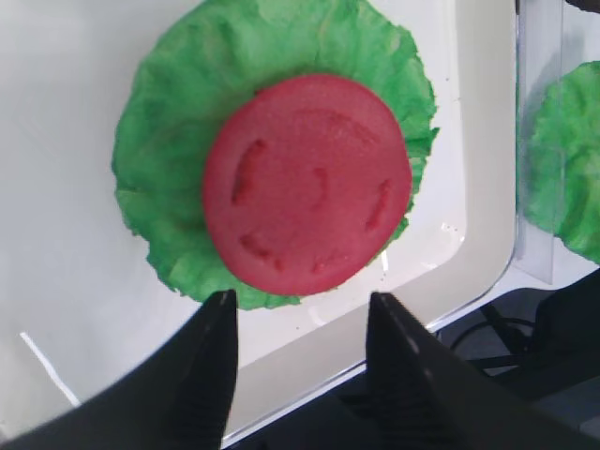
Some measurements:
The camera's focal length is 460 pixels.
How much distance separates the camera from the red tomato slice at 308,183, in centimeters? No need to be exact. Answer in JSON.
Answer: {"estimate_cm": 16}
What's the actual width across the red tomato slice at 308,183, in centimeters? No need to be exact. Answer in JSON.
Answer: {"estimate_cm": 8}
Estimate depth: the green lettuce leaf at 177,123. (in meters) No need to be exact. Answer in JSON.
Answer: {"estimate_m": 0.14}
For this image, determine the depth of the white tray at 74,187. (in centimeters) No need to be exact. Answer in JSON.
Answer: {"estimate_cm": 16}
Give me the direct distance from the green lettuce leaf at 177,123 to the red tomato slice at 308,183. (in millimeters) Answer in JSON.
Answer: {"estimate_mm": 47}
